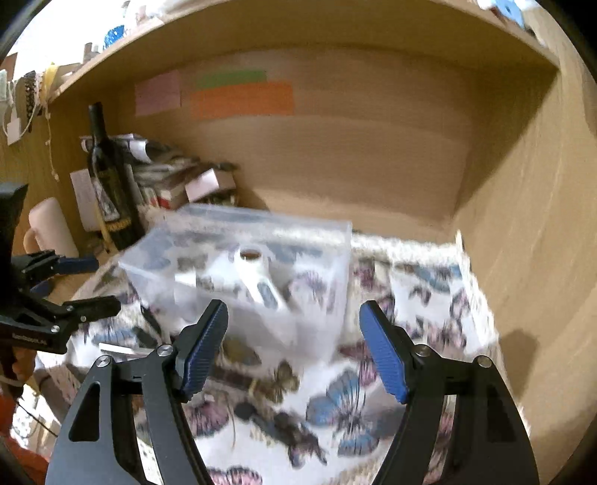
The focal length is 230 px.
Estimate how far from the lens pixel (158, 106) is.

About 0.373 m from the camera.

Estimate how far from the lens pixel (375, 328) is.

About 0.093 m from the camera.

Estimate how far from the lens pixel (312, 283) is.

About 0.307 m from the camera.

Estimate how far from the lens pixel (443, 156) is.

About 0.310 m from the camera.

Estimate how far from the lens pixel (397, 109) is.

About 0.293 m from the camera.

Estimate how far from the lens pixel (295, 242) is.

About 0.378 m from the camera.

